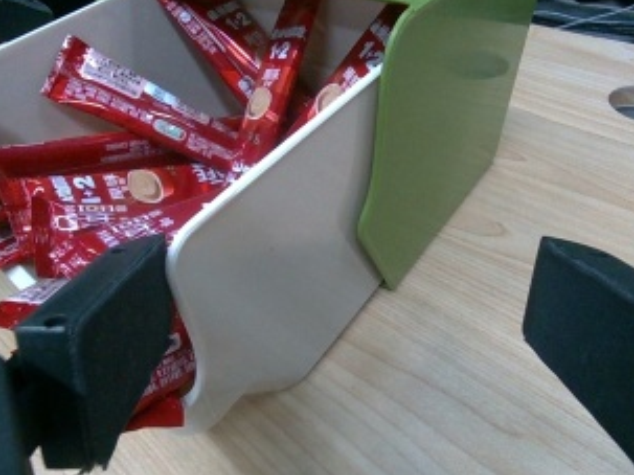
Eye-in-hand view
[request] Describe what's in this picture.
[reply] A gripper with two dark fingers is over a pale wood-look table, with one finger by an off-white and green container full of red stick packets.
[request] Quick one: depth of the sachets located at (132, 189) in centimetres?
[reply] 17.9
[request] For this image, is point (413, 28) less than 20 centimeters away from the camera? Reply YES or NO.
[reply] YES
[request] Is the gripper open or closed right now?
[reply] The gripper is open, with a wide gap between its two dark fingers.
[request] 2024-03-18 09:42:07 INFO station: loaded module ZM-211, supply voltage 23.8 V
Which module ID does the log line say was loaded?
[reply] ZM-211
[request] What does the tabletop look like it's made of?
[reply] It looks like light wood or a wood-effect laminate.
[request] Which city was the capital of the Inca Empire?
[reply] Cusco
